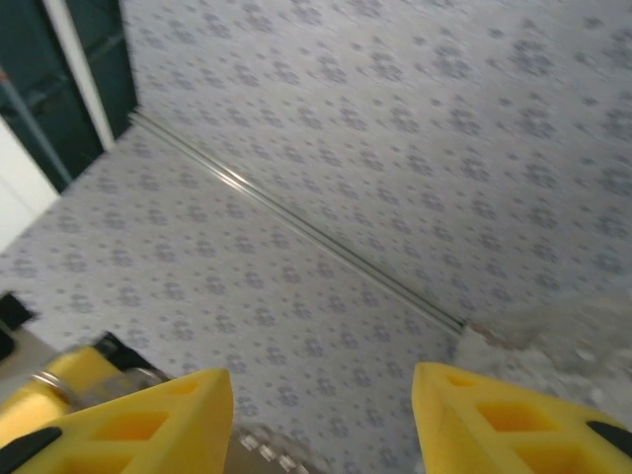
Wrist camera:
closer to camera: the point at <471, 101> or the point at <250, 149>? the point at <471, 101>
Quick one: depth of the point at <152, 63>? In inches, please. 29.8 in
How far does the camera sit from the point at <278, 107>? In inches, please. 26.8 in
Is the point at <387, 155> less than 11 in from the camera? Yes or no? no
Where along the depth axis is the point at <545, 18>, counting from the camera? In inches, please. 15.1 in
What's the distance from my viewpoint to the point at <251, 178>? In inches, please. 36.5 in
